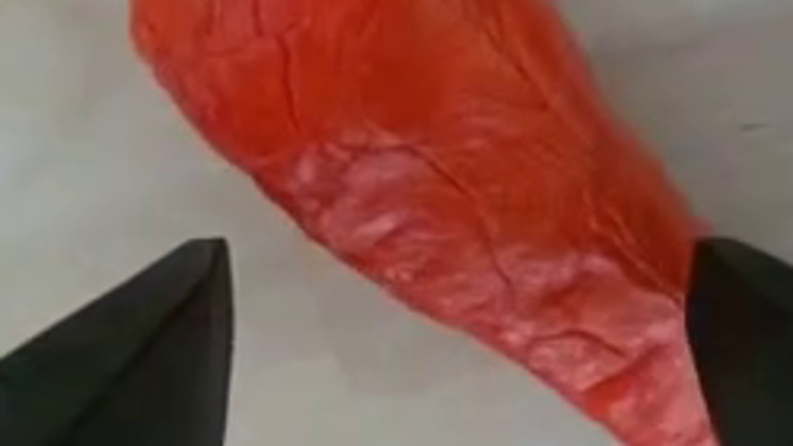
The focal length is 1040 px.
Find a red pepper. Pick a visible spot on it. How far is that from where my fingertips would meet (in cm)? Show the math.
Where the fingertips would meet: at (462, 294), depth ≈ 11.0 cm
Red pepper: at (437, 199), depth ≈ 10.3 cm
Forward = object depth − fingertip depth = 10.3 − 11.0 = -0.7 cm
Right of the fingertips ≈ -0.3 cm
Down from the fingertips ≈ -1.1 cm
Distance = √(forward² + right² + down²) = √((-0.7)² + (-0.3)² + (-1.1)²) = 1.3 cm
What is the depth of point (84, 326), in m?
0.08
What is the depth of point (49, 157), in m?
0.13
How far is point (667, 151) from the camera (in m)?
0.14
